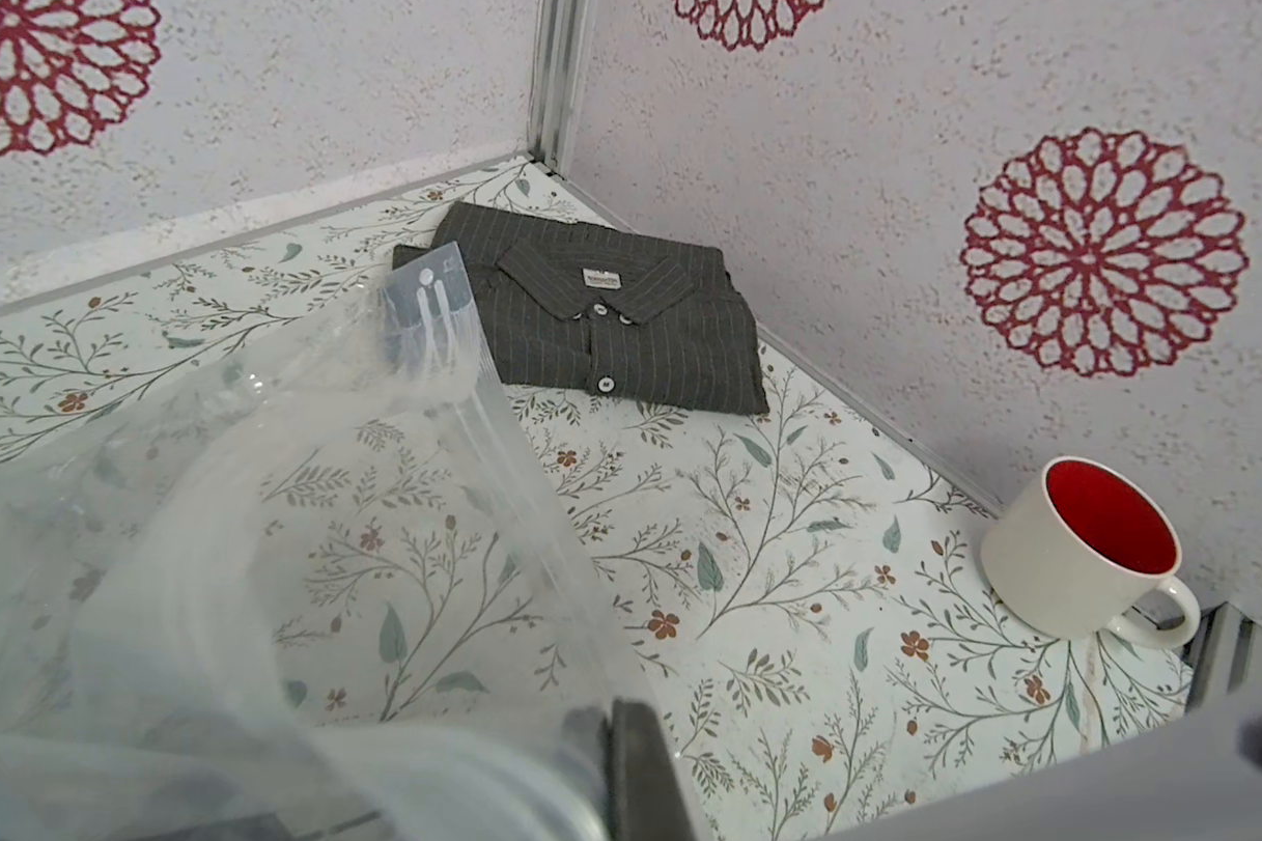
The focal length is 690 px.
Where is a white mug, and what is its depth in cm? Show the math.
Position in the image: (1091, 553)
Edge pixels: (1042, 634), (1159, 508)
Size in pixels = √((1159 - 1042)² + (634 - 508)²) = 172 px
True size ≈ 10.6 cm
Distance = focal length × true size / size in pixels = 690 × 10.6 / 172 = 42.5 cm
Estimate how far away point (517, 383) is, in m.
0.531
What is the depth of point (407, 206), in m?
0.648
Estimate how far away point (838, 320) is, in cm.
65.6
